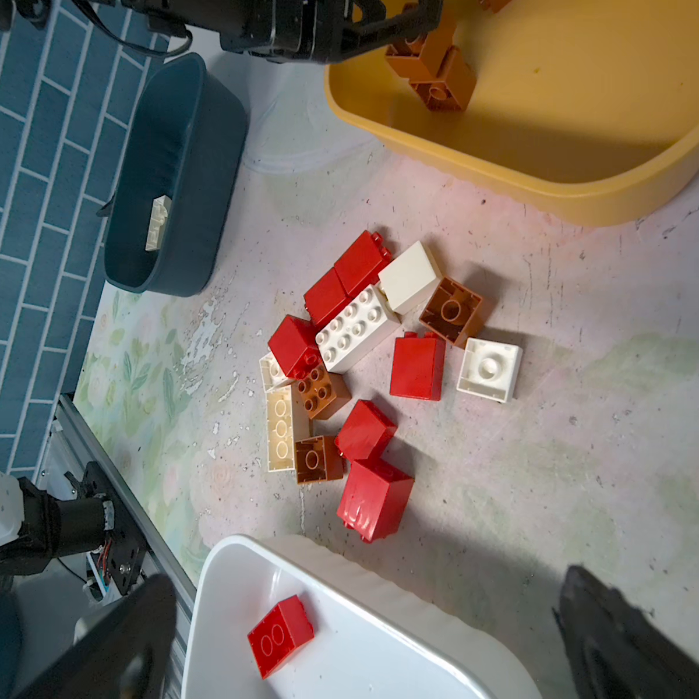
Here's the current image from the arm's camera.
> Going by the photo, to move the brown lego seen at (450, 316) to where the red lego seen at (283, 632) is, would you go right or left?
left
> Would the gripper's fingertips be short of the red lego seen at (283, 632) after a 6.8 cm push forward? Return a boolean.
true
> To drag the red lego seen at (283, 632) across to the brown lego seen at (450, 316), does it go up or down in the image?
up
